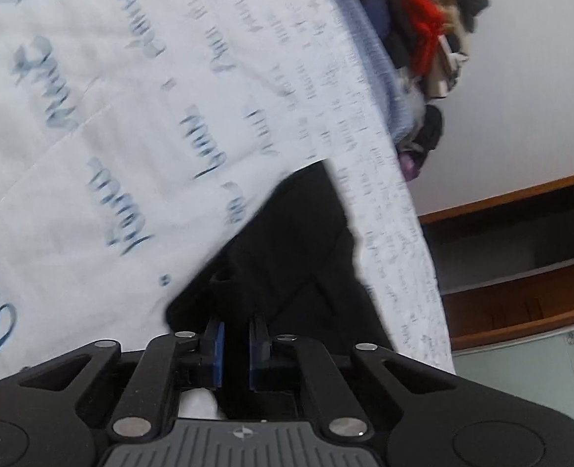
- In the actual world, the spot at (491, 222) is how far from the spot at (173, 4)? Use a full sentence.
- The distance separating the spot at (491, 222) and the spot at (173, 4) is roughly 154.4 inches.
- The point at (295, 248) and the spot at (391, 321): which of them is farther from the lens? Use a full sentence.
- Of the point at (295, 248) and the spot at (391, 321), the more distant from the viewpoint is the spot at (391, 321).
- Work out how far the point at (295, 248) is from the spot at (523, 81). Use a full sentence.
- The real-world distance between the point at (295, 248) and the spot at (523, 81) is approximately 100.1 inches.
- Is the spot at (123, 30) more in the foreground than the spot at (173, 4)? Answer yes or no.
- yes
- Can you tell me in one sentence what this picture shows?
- A black gripper reaches toward a dark piece of fabric lying on a white sheet with a bluish pattern, with a pile of assorted cloth items in the background.
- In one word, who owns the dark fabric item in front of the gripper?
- Unknown
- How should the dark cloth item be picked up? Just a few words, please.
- Pinch a fold and lift gently.
